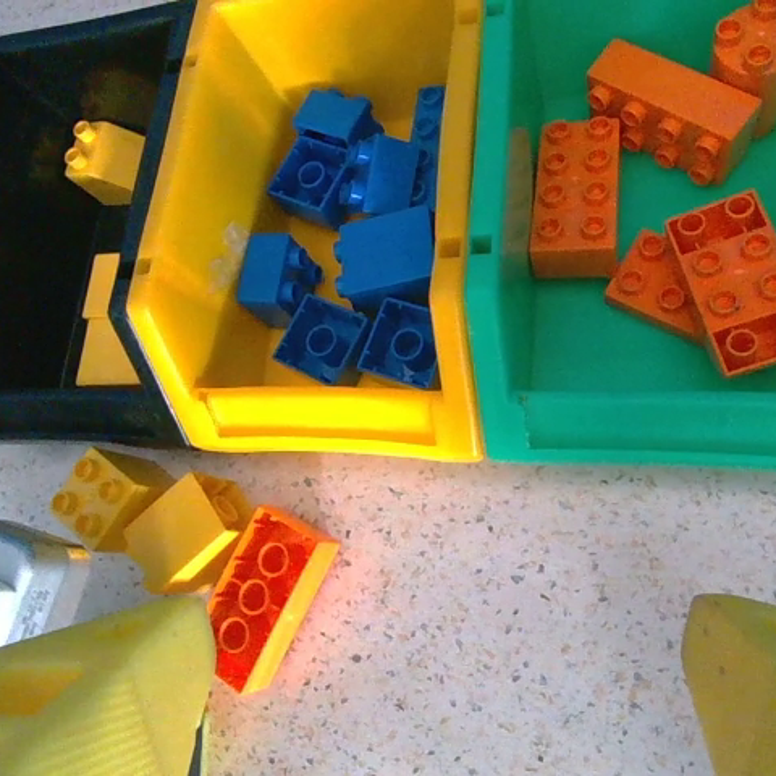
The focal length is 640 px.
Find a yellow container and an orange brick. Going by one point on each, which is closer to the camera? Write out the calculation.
Yellow container: pixel (257, 57), depth ≈ 26.8 cm
Orange brick: pixel (684, 117), depth ≈ 23.0 cm
Compare the depths: 23.0 < 26.8
Closer: orange brick
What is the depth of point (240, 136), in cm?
26.4
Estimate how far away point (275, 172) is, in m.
0.288
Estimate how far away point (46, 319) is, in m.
0.314
